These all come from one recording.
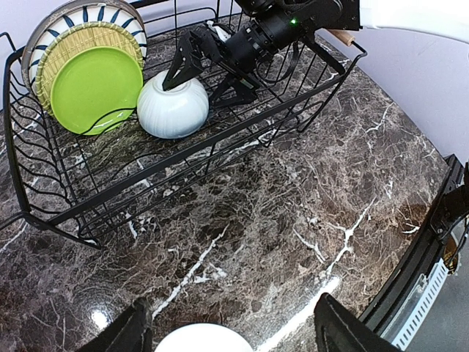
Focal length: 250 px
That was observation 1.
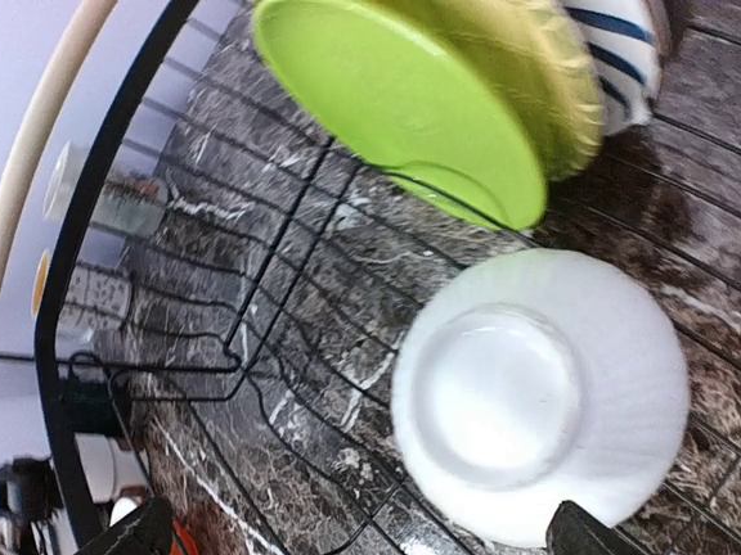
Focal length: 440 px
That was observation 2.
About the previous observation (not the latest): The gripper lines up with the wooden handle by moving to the right.
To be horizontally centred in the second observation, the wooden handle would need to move right.
